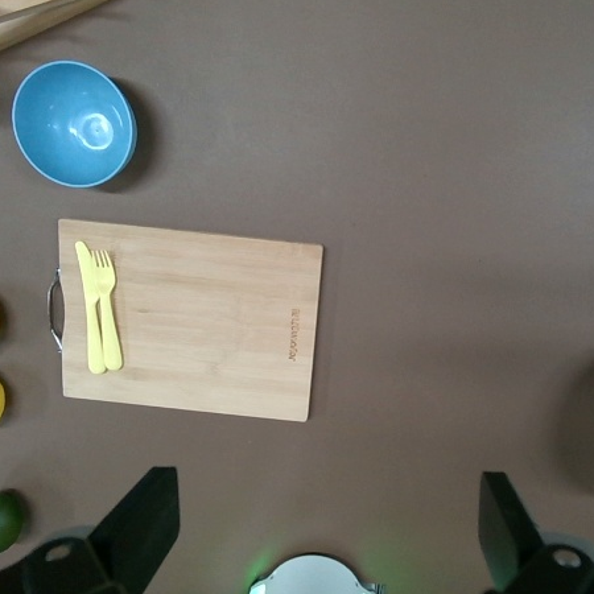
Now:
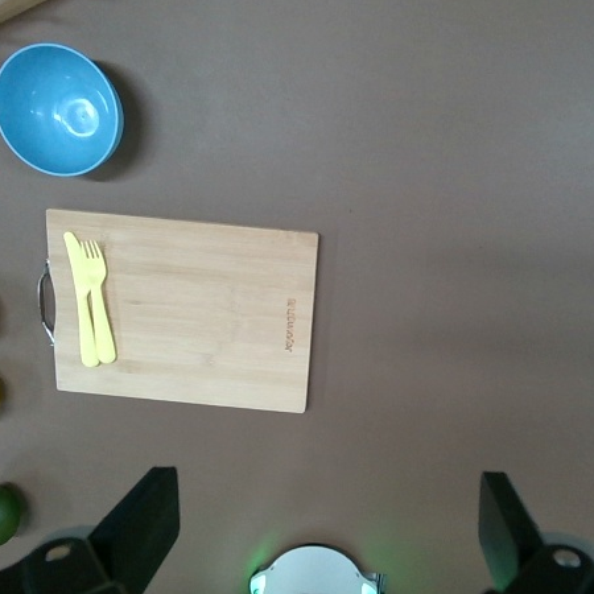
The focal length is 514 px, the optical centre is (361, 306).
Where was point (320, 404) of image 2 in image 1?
[321, 414]
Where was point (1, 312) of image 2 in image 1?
[11, 319]
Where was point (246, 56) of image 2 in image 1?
[256, 74]
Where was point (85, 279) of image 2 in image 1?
[94, 287]
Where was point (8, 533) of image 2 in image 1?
[9, 540]
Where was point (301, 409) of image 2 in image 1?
[303, 418]
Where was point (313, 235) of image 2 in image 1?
[318, 247]
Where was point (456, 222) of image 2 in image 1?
[456, 236]
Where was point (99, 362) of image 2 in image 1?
[106, 369]
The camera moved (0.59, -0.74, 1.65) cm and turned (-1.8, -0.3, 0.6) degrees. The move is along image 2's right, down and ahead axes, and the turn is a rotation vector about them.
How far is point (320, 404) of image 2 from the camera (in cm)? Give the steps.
Match in image 1: (321, 414)
Lens distortion: small
Corrected for the turn = (321, 414) rotated by (1.8, 0.3, -0.6) degrees = (325, 398)
Disparity in y = 398 - 404 = -6 px, too small to triangulate
Estimated depth ≈ 69.1 cm
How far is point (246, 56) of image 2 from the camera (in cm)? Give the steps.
Match in image 1: (256, 74)
Lens distortion: small
Corrected for the turn = (256, 74) rotated by (1.8, 0.3, -0.6) degrees = (255, 56)
Disparity in x = 255 - 246 = 9 px, too small to triangulate
Estimated depth ≈ 58.2 cm
